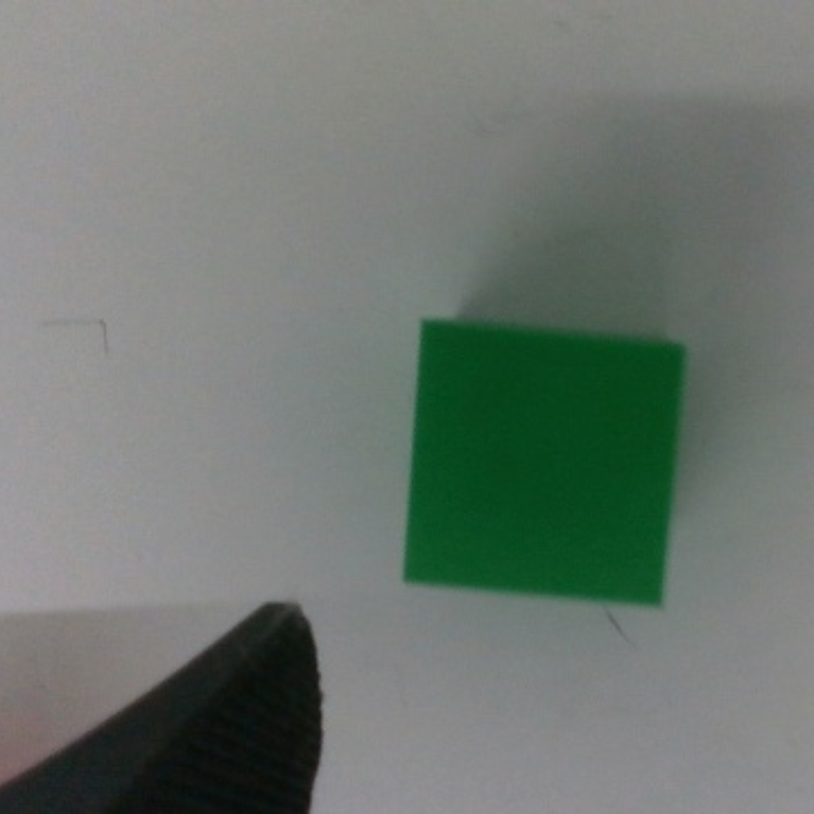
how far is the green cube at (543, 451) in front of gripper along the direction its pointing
2.8 in
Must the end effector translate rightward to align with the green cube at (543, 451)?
No
